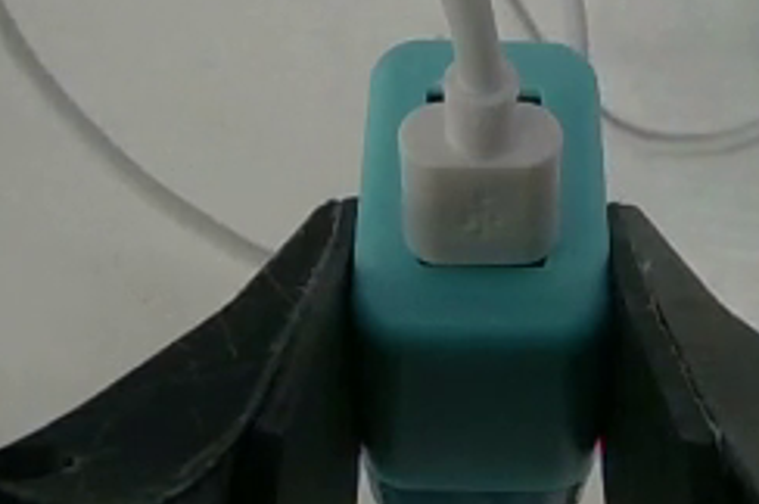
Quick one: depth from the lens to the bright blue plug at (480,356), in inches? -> 4.2 in
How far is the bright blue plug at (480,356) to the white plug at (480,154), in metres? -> 0.020 m
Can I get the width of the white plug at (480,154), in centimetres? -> 1.5 cm
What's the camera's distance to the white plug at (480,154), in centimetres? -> 11.7 cm
